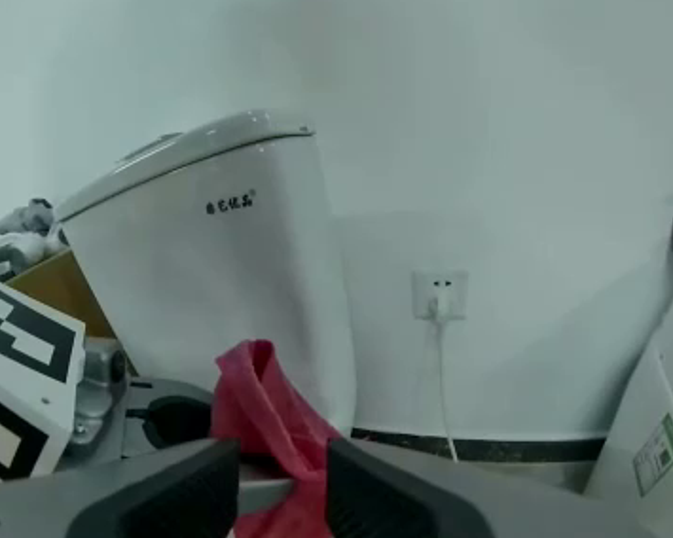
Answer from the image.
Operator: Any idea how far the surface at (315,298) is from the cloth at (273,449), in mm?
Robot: Approx. 149 millimetres.
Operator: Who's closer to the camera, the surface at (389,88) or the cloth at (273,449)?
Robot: The cloth at (273,449).
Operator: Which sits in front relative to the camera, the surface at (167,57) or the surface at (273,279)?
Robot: The surface at (273,279).
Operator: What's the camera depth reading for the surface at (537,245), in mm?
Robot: Approx. 390 millimetres.
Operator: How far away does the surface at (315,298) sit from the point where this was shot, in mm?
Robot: Approx. 265 millimetres.
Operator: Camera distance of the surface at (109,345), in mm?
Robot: Approx. 121 millimetres.
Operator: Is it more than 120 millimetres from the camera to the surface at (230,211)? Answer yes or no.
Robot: Yes.
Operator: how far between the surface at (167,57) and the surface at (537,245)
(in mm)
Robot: Approx. 640 millimetres.
